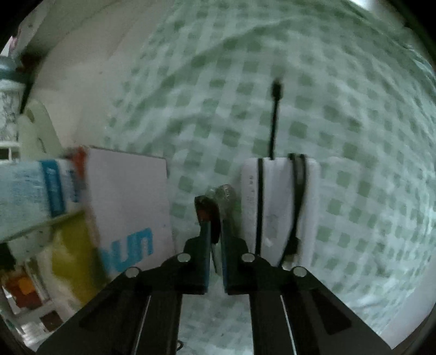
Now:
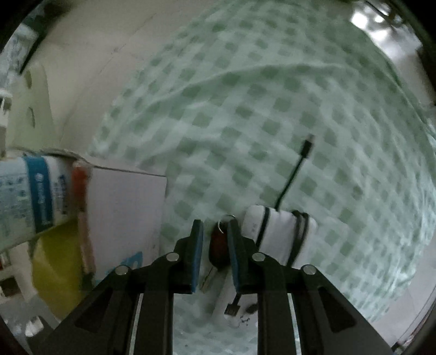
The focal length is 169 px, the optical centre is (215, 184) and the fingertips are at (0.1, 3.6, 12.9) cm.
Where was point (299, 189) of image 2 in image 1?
[289, 134]
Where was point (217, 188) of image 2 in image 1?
[211, 155]
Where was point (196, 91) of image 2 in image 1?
[173, 80]
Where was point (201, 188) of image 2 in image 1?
[196, 158]
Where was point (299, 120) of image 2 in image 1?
[269, 73]
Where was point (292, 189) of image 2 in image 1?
[280, 134]
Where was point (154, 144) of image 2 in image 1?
[148, 134]
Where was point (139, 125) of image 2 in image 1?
[132, 122]
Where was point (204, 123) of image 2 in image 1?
[185, 102]
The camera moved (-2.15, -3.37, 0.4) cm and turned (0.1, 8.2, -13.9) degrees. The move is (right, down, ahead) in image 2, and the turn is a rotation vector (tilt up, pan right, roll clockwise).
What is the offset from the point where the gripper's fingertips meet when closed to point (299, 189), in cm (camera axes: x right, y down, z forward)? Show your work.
Match in image 1: (289, 134)
Lens distortion: too large to triangulate
Depth by eye ≈ 14.1 cm
Right of the camera ≈ 7.7 cm
Down from the camera ≈ 0.5 cm
Offset = (right, down, depth) - fingertips = (7.7, 0.5, 14.1) - (0.1, 3.6, 12.9) = (7.6, -3.1, 1.2) cm
Would closing now pinch that exact spot? no
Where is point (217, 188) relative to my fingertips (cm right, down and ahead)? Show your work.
Match in image 1: (211, 155)
Lens distortion: small
Corrected for the turn = (211, 155) rotated by (-0.1, -8.2, 13.9) degrees = (194, 152)
Shift in y = 152 - 188 = -36 px
Pixels from centre = 152 - 184 = -32 px
Depth = (focal length × move down - pixels from centre × move ahead) / shift = (169 × (-3.37) - (-32) × 0.4) / (-36) = (-569.53 - (-12.8)) / (-36) = -556.73 / (-36) = 15.5 cm
Right of the camera = (x - centre x) × depth / focal length = (217 - 215) × 15.5 / 169 = 0.2 cm
Down from the camera = (y - centre y) × depth / focal length = (188 - 184) × 15.5 / 169 = 0.4 cm
Offset = (right, down, depth) - fingertips = (0.2, 0.4, 15.5) - (0.1, 3.6, 12.9) = (0.1, -3.2, 2.6) cm
Would closing now pinch that exact spot? no
